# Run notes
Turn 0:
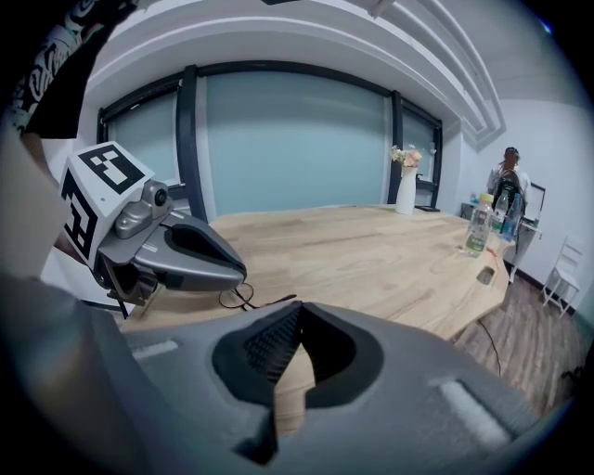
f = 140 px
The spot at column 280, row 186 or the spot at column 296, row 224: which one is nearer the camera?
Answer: spot at column 296, row 224
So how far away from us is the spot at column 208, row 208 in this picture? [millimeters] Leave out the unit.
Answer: 946
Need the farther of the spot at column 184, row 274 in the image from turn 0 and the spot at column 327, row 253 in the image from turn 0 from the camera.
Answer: spot at column 327, row 253 in the image from turn 0
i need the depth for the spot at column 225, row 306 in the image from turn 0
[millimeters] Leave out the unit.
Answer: 178
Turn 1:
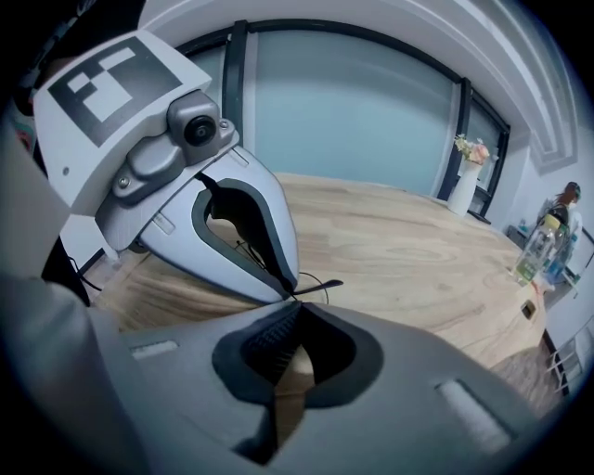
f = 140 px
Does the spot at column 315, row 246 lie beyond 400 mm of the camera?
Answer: No
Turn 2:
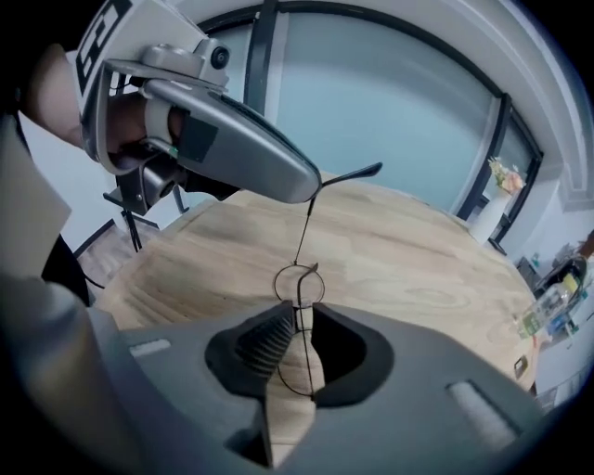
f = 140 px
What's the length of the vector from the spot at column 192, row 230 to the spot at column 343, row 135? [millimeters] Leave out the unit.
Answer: 940
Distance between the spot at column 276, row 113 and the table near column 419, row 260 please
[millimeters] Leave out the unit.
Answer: 1037
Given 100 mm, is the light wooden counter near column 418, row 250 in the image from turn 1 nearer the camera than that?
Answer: No
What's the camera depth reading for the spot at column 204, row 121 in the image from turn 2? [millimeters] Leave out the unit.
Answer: 44
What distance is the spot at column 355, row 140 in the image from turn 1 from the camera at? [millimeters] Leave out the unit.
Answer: 816
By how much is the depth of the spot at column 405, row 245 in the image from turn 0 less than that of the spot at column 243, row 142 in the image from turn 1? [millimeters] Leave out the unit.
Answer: 520
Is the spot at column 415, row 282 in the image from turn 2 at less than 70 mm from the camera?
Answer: No
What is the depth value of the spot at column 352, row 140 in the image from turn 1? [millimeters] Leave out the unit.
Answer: 819
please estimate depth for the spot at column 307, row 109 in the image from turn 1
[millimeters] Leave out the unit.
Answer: 722
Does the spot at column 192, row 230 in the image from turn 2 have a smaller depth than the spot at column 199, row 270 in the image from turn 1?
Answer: No
